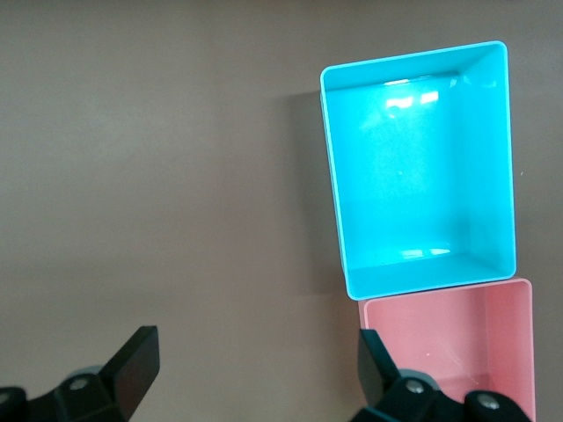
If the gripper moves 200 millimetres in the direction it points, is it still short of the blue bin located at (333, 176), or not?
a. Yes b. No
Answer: a
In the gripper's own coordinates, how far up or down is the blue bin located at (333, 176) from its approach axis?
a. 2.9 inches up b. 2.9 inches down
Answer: a
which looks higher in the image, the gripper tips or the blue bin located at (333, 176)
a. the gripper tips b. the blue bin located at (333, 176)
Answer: b
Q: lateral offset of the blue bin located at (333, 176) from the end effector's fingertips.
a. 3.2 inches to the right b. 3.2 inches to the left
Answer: a
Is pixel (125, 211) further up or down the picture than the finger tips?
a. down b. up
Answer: b
